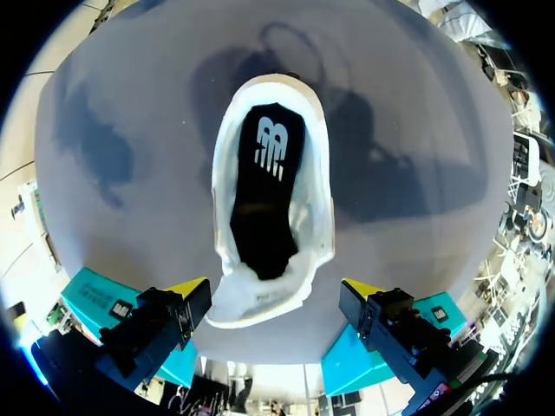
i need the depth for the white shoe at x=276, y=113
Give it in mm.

150 millimeters

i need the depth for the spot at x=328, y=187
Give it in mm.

132 millimeters

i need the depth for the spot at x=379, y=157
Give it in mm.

205 millimeters

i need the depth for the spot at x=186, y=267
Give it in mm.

274 millimeters

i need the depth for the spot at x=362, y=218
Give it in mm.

239 millimeters

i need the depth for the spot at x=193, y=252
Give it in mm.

261 millimeters

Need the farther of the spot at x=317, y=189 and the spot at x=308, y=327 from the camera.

the spot at x=308, y=327

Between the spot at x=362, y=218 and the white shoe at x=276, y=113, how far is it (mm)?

180 millimeters

